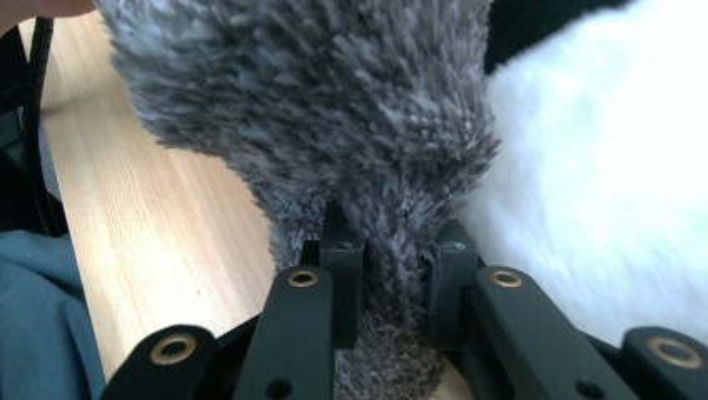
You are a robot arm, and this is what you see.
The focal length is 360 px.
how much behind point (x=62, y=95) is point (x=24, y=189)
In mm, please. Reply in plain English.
Close to 67mm.

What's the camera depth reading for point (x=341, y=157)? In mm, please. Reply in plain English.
74mm.

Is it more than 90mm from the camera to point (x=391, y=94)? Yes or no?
No

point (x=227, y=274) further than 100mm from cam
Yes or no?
Yes

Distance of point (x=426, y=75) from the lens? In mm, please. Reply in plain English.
Point (x=426, y=75) sits about 68mm away.

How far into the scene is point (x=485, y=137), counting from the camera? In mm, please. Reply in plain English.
It's 76mm away.

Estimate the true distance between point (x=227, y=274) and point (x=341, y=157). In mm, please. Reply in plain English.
Roughly 155mm in a straight line.

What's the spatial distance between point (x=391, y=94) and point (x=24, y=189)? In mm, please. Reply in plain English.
About 445mm, straight-line.

